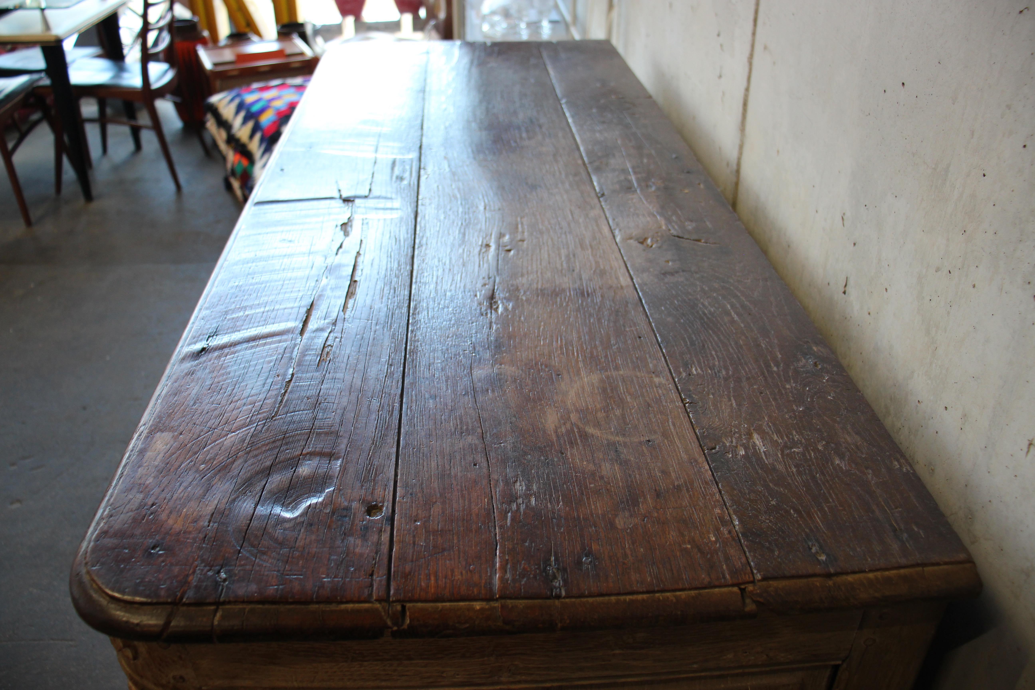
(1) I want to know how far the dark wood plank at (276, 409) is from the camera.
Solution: Approx. 106.4 centimeters
